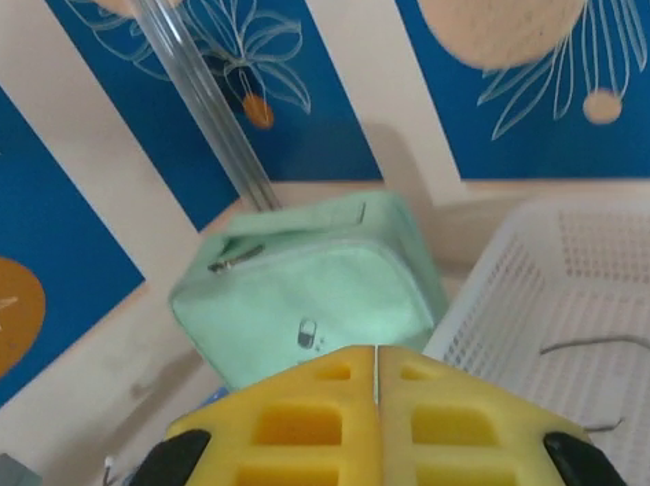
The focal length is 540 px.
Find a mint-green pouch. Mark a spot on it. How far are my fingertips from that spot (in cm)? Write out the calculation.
Where the fingertips would meet: pixel (377, 371), depth ~ 9.4 cm
Mint-green pouch: pixel (294, 284), depth ~ 51.3 cm
Forward = object depth - fingertip depth = 51.3 - 9.4 = 41.9 cm
Right of the fingertips ~ -7.2 cm
Down from the fingertips ~ 6.7 cm
Total distance = sqrt(forward**2 + right**2 + down**2) = sqrt(41.9**2 + (-7.2)**2 + 6.7**2) = 43.0 cm
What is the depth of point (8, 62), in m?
0.660
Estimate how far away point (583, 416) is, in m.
0.487
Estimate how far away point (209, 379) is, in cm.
74.7
